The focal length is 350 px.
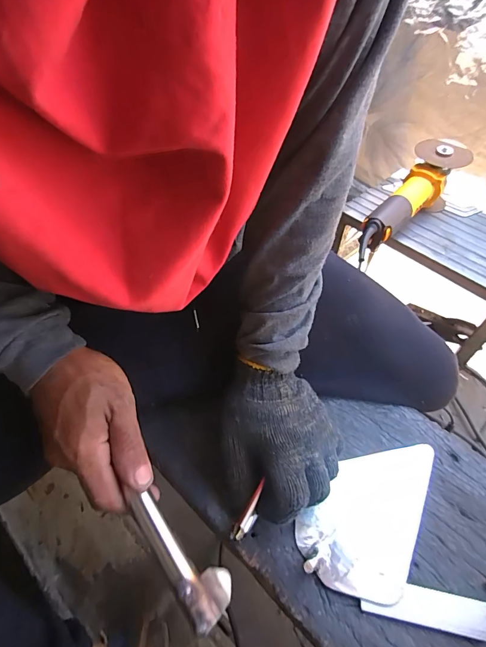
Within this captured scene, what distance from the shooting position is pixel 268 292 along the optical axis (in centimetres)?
32.2

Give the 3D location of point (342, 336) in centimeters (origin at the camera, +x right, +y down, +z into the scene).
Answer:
(11.9, 1.4, 41.7)

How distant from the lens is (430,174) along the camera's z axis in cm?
64.0

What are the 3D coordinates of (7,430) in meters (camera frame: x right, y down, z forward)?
(-0.324, 0.145, 0.491)

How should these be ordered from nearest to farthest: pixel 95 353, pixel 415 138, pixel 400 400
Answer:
pixel 95 353 → pixel 400 400 → pixel 415 138

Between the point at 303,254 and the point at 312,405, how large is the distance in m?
0.17

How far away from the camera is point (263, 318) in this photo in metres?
0.33

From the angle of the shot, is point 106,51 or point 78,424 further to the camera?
point 78,424

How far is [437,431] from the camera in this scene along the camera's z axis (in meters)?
0.41

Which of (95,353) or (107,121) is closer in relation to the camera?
(107,121)

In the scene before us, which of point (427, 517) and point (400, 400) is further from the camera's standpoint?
point (400, 400)

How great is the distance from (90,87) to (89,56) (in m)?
0.01

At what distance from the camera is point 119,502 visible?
268 millimetres

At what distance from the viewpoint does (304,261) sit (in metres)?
0.31

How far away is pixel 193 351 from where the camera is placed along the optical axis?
0.41 m

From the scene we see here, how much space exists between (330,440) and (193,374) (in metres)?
0.16

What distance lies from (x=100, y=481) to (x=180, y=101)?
0.818 ft

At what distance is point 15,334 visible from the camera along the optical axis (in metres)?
0.26

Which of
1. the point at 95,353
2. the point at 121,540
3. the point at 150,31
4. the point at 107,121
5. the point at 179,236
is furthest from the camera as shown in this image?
the point at 121,540

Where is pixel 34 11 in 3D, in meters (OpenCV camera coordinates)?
(-0.070, -0.105, 0.110)

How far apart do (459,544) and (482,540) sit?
0.02m

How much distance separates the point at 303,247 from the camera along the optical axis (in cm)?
29.8

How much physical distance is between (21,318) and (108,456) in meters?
0.12
